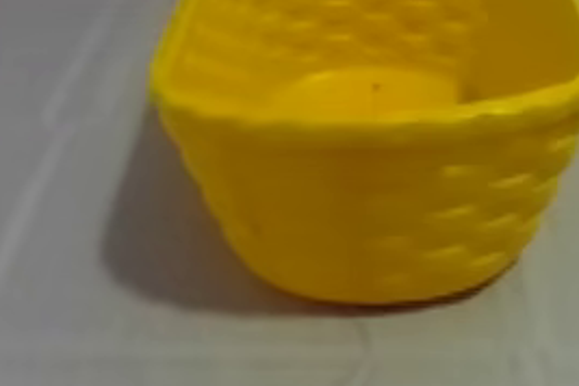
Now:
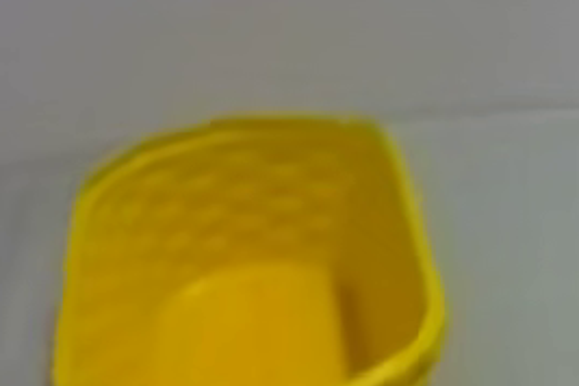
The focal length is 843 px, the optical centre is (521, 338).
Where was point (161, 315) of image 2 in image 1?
[271, 96]
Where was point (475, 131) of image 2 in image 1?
out of view
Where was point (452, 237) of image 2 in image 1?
out of view
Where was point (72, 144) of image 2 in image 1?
out of view
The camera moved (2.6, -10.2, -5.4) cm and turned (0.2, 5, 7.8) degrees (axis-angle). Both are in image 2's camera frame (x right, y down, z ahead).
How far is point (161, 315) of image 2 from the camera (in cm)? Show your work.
Match in image 1: (271, 96)
Lens distortion: too large to triangulate
Estimated depth ≈ 50.2 cm
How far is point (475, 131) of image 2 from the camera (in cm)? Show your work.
Match in image 1: out of view, so can't triangulate
Estimated depth ≈ 70.3 cm
